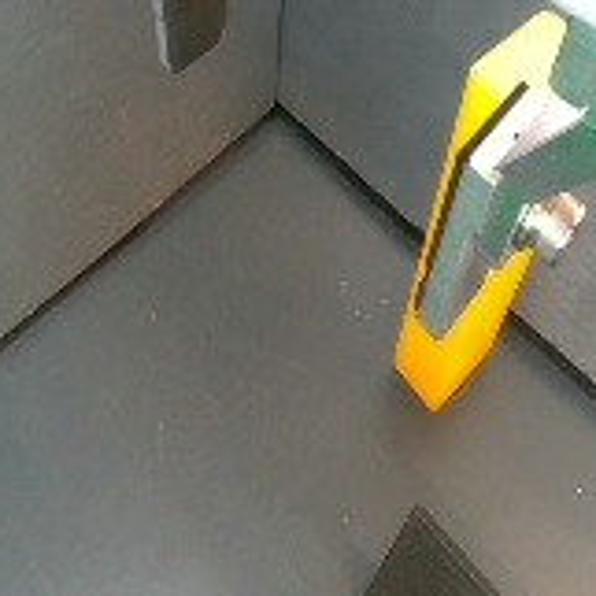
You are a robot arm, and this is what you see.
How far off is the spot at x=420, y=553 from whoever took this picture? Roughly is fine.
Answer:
25 cm from the camera.
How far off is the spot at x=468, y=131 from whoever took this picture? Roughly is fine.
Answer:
22 cm from the camera.
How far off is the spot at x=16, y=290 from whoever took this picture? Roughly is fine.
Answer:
32 cm from the camera.
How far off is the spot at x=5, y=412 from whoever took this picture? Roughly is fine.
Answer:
30 cm from the camera.
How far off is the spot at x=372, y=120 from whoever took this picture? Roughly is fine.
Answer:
38 cm from the camera.
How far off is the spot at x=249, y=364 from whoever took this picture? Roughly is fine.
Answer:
32 cm from the camera.
